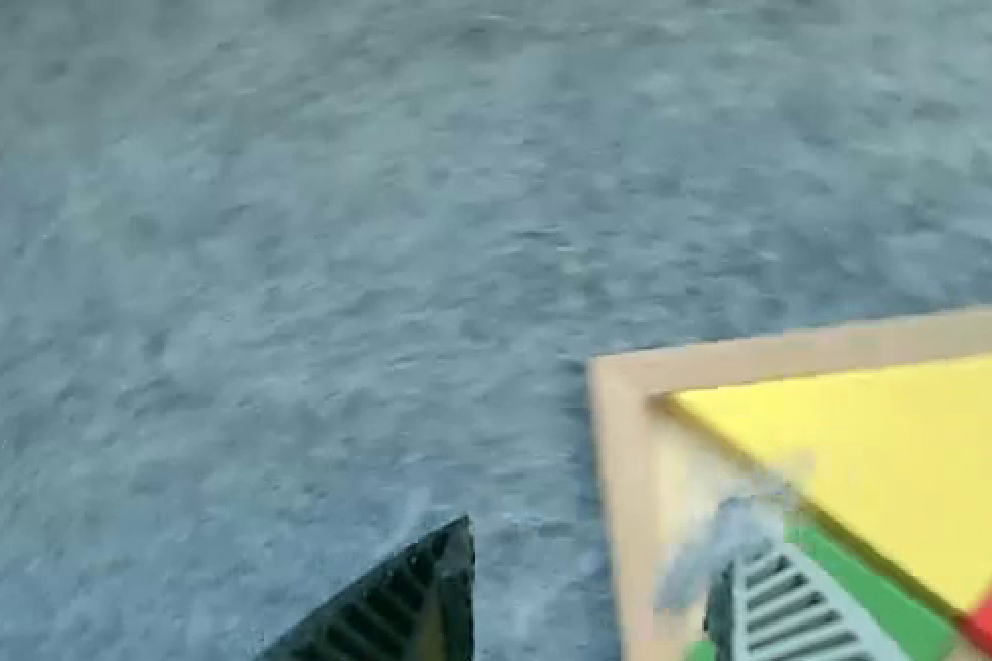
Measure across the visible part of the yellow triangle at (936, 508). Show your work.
Physical size ≈ 4.5 cm
Endpoints: (919, 362), (948, 602)
Size in pixels = √((948 − 919)² + (602 − 362)²) = 242 px
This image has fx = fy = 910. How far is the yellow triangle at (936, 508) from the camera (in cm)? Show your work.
Depth = focal length × physical size / size in pixels = 910 × 4.5 / 242 = 16.9 cm
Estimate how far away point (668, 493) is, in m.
0.178
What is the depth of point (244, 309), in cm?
20.0
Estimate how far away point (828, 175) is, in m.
0.196
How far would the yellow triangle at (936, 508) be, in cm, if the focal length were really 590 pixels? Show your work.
Depth = focal length × physical size / size in pixels = 590 × 4.5 / 242 = 11.0 cm
